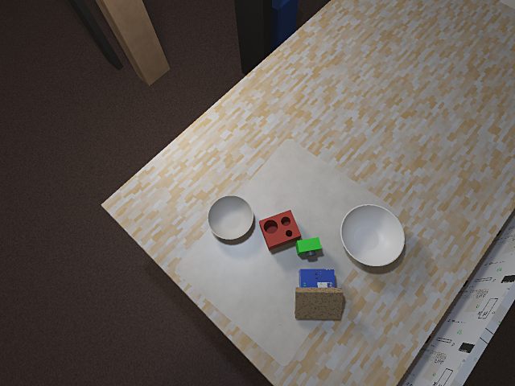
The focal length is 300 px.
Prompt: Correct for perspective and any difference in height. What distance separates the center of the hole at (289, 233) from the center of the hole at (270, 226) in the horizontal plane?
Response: 54 millimeters

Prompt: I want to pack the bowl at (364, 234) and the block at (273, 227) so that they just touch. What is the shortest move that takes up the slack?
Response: 108 millimeters

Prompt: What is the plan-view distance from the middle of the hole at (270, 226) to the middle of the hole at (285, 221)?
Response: 45 millimeters

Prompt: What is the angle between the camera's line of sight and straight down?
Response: 20 degrees

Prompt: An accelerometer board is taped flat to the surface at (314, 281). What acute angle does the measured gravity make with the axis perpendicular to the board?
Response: 0 degrees

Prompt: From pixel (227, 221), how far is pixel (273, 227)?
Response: 140 millimeters

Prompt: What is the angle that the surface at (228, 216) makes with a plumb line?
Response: 90 degrees

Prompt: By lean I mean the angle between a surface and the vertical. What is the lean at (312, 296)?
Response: 51 degrees

